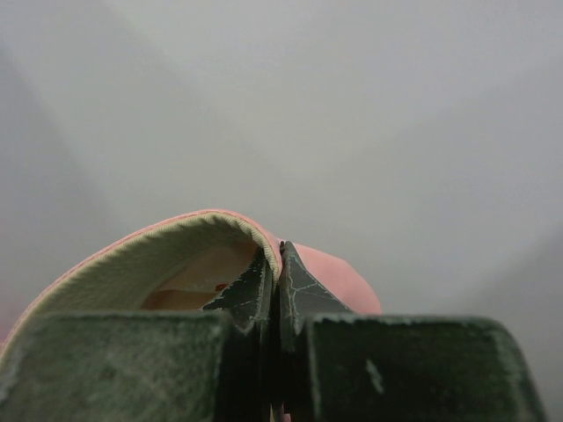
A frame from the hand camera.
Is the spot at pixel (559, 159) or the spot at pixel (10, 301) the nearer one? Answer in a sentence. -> Between the spot at pixel (559, 159) and the spot at pixel (10, 301), the one that comes first in depth is the spot at pixel (559, 159).
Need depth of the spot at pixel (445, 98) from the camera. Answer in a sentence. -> The camera sees the spot at pixel (445, 98) at a depth of 14.0 inches.
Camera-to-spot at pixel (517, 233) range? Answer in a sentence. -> From the lens, the spot at pixel (517, 233) is about 15.4 inches away.
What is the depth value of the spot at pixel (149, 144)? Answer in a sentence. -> The scene depth at the spot at pixel (149, 144) is 17.2 inches.
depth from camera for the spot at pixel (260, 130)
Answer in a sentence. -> From the viewpoint of this photo, the spot at pixel (260, 130) is 15.9 inches away.
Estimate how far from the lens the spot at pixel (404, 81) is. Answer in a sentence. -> From the viewpoint of this photo, the spot at pixel (404, 81) is 14.1 inches away.
